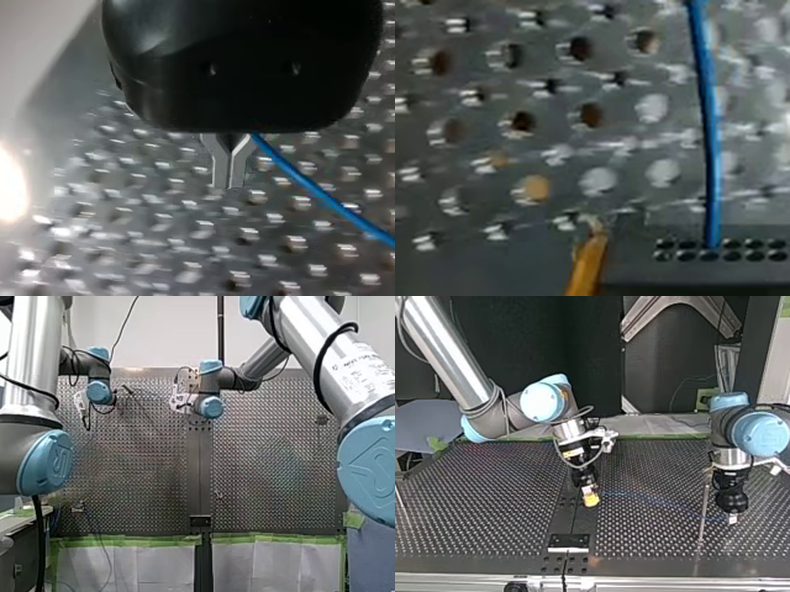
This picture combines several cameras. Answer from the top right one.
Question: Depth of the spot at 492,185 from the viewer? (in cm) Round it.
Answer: 23 cm.

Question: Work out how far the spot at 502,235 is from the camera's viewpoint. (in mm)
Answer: 227 mm.

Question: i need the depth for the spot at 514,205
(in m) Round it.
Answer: 0.23 m.

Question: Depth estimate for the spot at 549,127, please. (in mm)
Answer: 224 mm.

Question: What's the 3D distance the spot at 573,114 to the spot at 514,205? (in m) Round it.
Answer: 0.03 m.

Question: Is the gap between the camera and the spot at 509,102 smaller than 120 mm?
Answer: Nope.

